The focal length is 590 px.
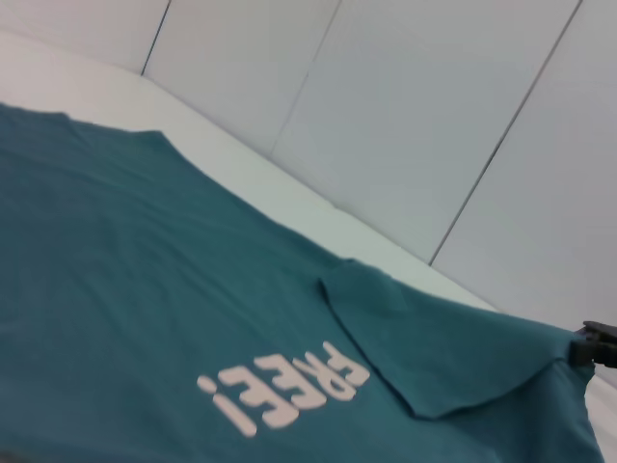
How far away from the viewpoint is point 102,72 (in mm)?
1147

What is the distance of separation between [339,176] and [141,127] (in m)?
0.366

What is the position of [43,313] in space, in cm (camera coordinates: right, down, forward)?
(-15.2, 4.6, 34.8)

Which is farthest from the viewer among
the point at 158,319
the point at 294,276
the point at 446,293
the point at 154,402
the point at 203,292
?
the point at 446,293

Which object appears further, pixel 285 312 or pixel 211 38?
pixel 211 38

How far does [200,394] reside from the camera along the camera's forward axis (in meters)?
0.348

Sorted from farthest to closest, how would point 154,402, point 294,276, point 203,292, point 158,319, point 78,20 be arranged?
point 78,20, point 294,276, point 203,292, point 158,319, point 154,402

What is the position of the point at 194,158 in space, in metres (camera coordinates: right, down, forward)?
(-0.163, -0.116, 0.885)

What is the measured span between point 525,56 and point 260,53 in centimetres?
51.1

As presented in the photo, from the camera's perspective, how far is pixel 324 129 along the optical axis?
109.8 centimetres

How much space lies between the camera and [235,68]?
1.209m

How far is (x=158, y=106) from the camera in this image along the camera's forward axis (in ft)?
3.658

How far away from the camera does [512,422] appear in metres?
0.473

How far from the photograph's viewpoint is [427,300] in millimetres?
551

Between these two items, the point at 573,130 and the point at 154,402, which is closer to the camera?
the point at 154,402

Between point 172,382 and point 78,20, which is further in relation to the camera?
point 78,20

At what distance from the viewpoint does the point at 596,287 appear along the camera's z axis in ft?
2.813

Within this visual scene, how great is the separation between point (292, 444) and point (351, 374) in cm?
12.6

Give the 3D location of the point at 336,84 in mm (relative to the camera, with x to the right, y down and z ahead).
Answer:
(64, -279, 1084)

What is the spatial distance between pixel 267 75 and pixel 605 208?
0.658 meters

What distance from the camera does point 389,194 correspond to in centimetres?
102.5

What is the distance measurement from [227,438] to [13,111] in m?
0.521
